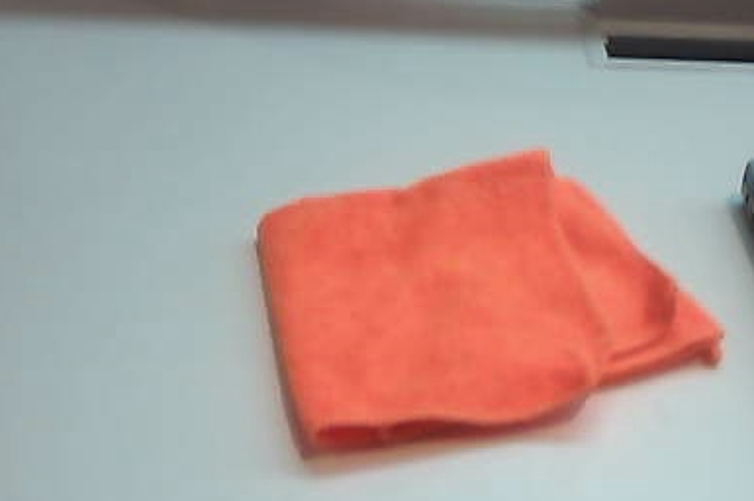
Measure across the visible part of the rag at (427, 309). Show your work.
Physical size ≈ 16.2 cm
Edge pixels: (275, 342), (654, 262)
Size in the image = √((654 − 275)² + (342 − 262)²) = 387 px
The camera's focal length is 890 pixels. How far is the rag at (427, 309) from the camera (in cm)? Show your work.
Distance from the camera = focal length × physical size / size in the image = 890 × 16.2 / 387 = 37.3 cm
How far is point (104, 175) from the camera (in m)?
0.449
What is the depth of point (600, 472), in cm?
30.0
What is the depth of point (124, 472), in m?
0.291
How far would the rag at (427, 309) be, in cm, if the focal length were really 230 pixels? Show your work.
Distance from the camera = focal length × physical size / size in the image = 230 × 16.2 / 387 = 9.6 cm
